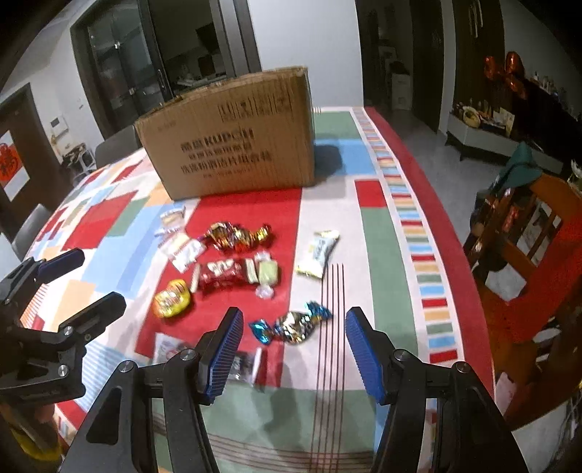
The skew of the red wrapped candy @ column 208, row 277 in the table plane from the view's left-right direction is 9°.
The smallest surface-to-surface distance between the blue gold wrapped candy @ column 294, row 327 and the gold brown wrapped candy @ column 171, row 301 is 7.2 cm.
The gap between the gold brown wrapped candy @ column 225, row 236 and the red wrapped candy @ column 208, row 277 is 1.5 cm.
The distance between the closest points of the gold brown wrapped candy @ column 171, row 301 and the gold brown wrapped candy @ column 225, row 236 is 5.1 cm.
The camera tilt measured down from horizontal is 46°.
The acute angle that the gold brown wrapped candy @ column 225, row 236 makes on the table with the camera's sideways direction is 9°.
